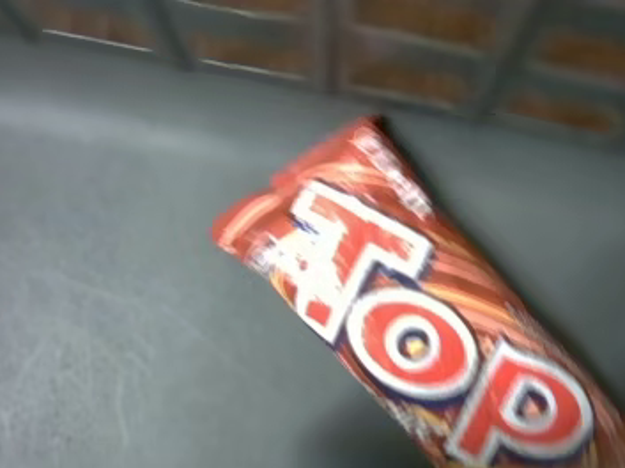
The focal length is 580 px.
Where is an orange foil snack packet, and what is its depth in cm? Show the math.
Location: (360, 254)
Opposite edges: (425, 450), (546, 334)
Size in the image = sqrt((546 - 425)^2 + (450 - 334)^2) = 168 px
Real size ≈ 4.1 cm
Distance = focal length * real size / size in the image = 580 * 4.1 / 168 = 14.2 cm
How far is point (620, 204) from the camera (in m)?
0.154
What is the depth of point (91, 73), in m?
0.143
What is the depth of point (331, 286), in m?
0.138
